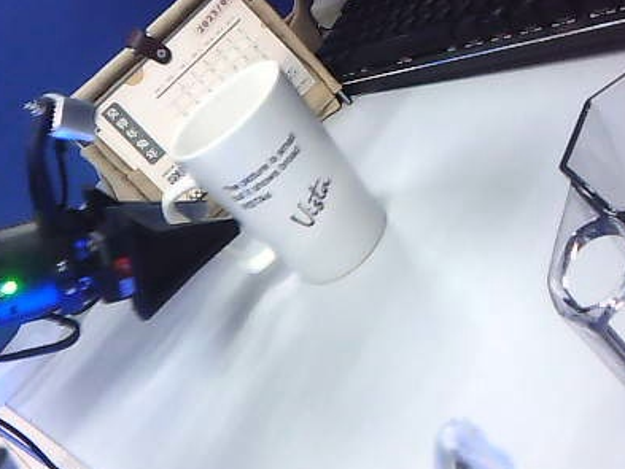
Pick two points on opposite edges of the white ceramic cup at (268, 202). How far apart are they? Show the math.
Real size ≈ 13.3 cm
Edges: (197, 109), (328, 281)
Size in the image = √((328 − 197)² + (281 − 109)²) = 216 px
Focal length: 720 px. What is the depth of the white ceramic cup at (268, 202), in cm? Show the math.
Distance = focal length × real size ÷ size in the image = 720 × 13.3 ÷ 216 = 44.3 cm
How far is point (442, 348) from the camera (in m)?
0.35
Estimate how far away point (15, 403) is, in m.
0.61
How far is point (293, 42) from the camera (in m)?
0.62
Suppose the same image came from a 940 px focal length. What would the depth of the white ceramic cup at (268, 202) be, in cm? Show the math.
Distance = focal length × real size ÷ size in the image = 940 × 13.3 ÷ 216 = 57.9 cm
